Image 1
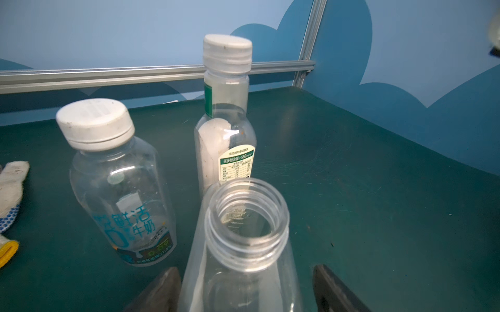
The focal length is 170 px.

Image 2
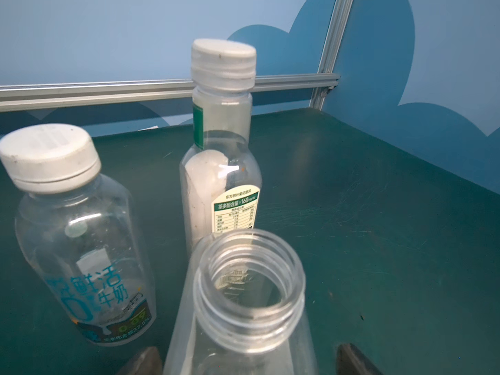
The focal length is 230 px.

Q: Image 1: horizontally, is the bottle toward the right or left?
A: left
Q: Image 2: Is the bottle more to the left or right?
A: left
